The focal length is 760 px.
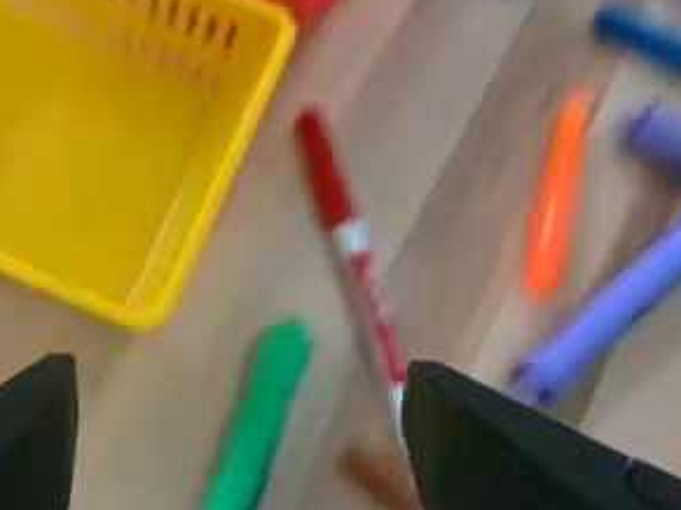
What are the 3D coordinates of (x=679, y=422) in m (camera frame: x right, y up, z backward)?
(0.122, -0.062, -0.306)

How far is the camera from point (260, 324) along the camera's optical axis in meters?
0.272

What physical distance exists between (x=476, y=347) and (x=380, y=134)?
0.089 m

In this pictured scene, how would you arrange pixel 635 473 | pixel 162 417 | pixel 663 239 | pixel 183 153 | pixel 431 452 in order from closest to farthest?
pixel 635 473 → pixel 431 452 → pixel 162 417 → pixel 183 153 → pixel 663 239

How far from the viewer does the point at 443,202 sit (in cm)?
30.6

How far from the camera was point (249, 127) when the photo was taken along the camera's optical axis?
23.1 centimetres

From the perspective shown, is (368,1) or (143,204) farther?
(368,1)

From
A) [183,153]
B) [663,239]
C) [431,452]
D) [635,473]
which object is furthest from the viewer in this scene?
[663,239]

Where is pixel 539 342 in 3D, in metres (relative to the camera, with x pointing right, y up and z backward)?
(0.071, -0.033, -0.299)

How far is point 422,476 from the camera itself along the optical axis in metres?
0.105

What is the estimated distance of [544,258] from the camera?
30.3 cm

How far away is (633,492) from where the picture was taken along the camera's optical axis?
7.4 cm

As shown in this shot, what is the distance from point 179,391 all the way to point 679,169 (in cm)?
21.8

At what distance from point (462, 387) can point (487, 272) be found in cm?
20.7

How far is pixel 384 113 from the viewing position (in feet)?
1.020

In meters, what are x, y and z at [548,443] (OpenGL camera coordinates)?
(0.021, -0.020, -0.084)

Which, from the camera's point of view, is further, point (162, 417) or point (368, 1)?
point (368, 1)

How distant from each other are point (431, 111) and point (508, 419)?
239mm

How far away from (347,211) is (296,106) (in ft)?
0.161

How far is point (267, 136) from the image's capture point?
0.294 metres

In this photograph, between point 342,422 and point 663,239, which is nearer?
point 342,422

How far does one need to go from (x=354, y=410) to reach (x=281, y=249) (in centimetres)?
6.4

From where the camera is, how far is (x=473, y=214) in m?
0.309
